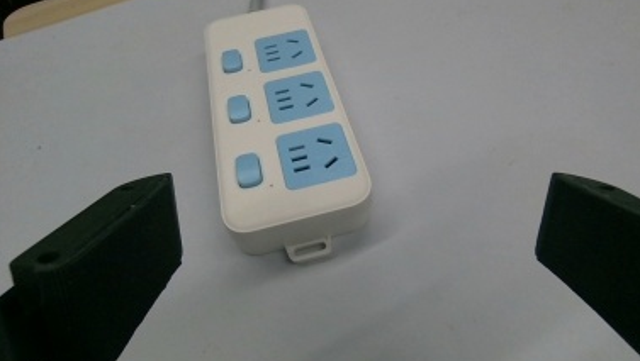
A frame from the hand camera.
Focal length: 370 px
(1) Estimate how far point [540, 161] lies from the strip located at [286, 131] in the physical scene. Answer in a sentence.
Solution: Measured in 3D, the distance from the strip located at [286, 131] to point [540, 161] is 139 mm.
(2) Distance of the strip located at [286, 131] from camera < 110 mm? (yes/no)
Solution: no
(3) point [99, 60] or point [496, 212] nearer to camera
Answer in a sentence.
Solution: From the camera's viewpoint, the closer of point [99, 60] and point [496, 212] is point [496, 212].
(4) How much farther from the camera is point [377, 195] than point [352, 194]? Answer in a sentence.
Solution: With point [352, 194] set to zero depth, point [377, 195] sits at 31 mm.
(5) Please determine how far apart point [496, 212] and point [33, 194] are. Answer in a sentence.
Solution: The vector from point [496, 212] to point [33, 194] has a length of 262 mm.
(6) How far is point [33, 194] from where the picture was taken? Answer in a sentence.
Solution: The range from the camera to point [33, 194] is 221 mm.
(7) What's the distance to point [308, 290] from the camera position? Answer in a sentence.
Solution: Point [308, 290] lies at roughly 173 mm from the camera.
(8) What distance is point [540, 161] from the camera at? Answer in a sentence.
Solution: The image puts point [540, 161] at a depth of 197 mm.
